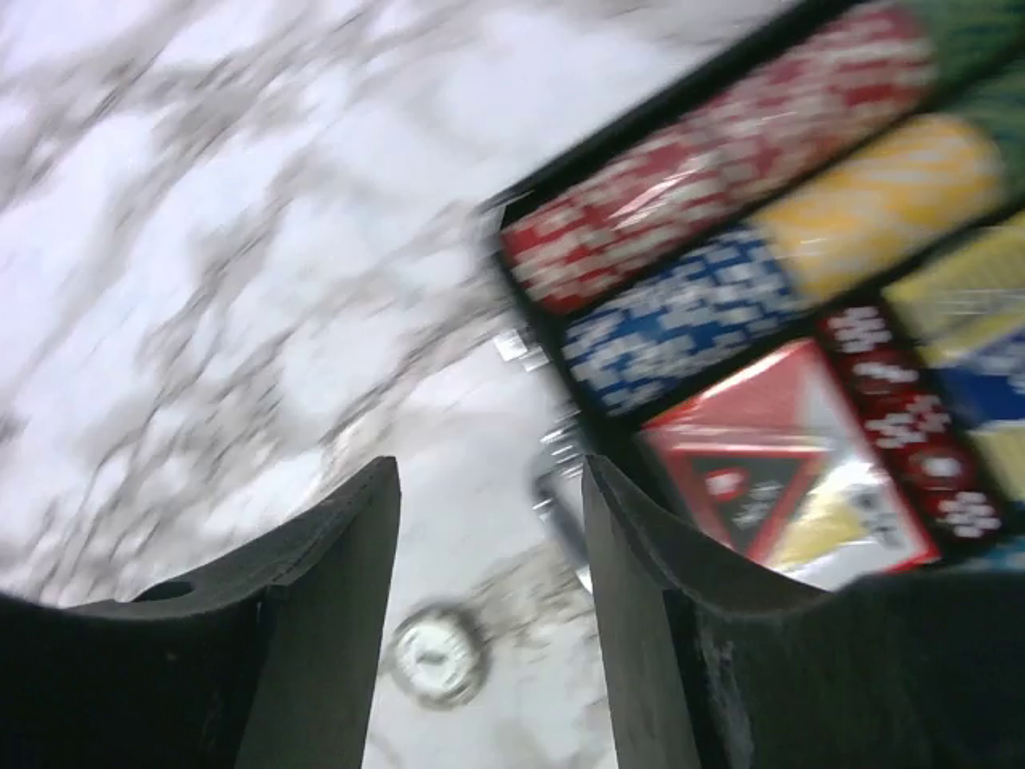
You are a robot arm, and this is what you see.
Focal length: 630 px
Q1. Please tell me the depth of the yellow disc seen at (920, 183) as seen from the camera. Roughly is fine. Tell me briefly.
A1. That's 20 centimeters.

Q2. Measure the width of the yellow disc seen at (920, 183) from the image. Roughly is fine. Tell me briefly.
A2. roughly 4 centimeters

